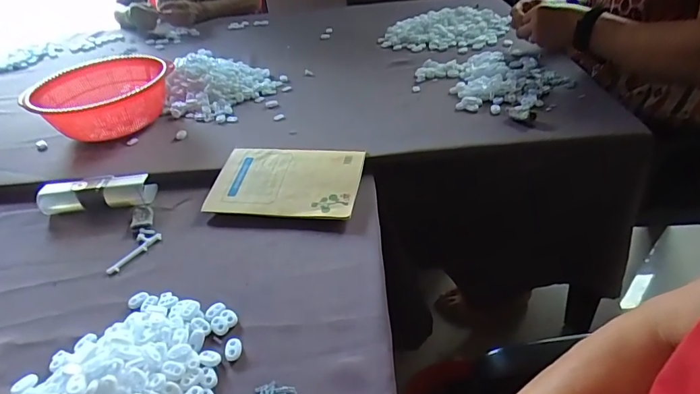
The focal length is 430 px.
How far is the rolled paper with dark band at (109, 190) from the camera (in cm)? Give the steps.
Opposite edges: (36, 201), (157, 187)
Real size ~ 17.7 cm
Size in the image = sqrt((157 - 36)**2 + (201 - 187)**2) = 122 px
Distance from the camera = focal length * real size / size in the image = 430 * 17.7 / 122 = 62.4 cm
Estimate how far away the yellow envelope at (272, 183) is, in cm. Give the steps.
Opposite edges: (216, 179), (359, 185)
Real size ~ 20.1 cm
Size in the image = sqrt((359 - 216)**2 + (185 - 179)**2) = 143 px
Distance from the camera = focal length * real size / size in the image = 430 * 20.1 / 143 = 60.4 cm
